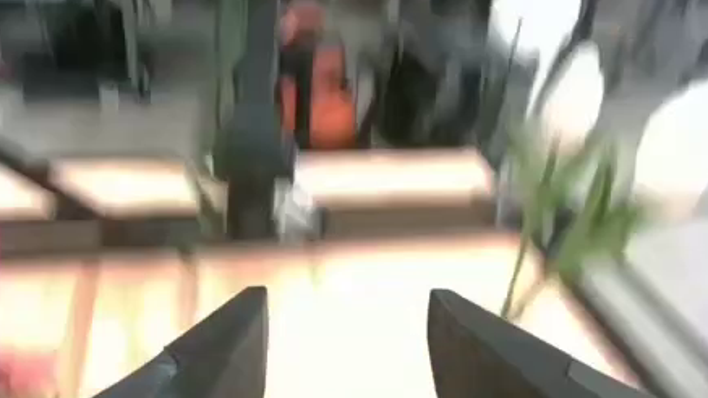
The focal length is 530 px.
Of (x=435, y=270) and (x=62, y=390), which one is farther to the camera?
(x=435, y=270)

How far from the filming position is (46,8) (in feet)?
7.479

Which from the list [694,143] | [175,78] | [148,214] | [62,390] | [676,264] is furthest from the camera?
[175,78]

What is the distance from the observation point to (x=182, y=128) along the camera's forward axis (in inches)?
94.59

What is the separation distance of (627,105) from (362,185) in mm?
3107

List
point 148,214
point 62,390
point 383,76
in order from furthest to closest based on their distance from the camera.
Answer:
point 383,76 > point 148,214 > point 62,390

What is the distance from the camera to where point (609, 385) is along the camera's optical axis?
6.8 cm

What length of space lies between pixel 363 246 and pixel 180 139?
6.159 feet

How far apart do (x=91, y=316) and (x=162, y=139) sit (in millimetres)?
1934

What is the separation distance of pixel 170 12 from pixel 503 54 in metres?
1.710

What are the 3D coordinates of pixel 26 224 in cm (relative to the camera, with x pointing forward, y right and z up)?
(57.7, -38.5, -2.9)

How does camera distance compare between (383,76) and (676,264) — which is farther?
(383,76)

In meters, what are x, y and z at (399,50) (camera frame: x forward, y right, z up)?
(2.379, 0.194, 0.657)

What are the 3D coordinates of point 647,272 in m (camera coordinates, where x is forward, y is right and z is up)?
(2.090, 1.109, -0.283)

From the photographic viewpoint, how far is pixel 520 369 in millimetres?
72

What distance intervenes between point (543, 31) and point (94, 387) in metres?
2.775

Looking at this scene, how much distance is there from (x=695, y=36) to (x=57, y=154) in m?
3.893

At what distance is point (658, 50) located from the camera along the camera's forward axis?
3.846 metres

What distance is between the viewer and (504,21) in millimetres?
2702

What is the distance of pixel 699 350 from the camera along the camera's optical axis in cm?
179.9

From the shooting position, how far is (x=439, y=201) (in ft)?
2.419

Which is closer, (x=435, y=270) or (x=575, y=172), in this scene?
(x=575, y=172)

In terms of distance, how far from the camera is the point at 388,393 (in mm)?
493
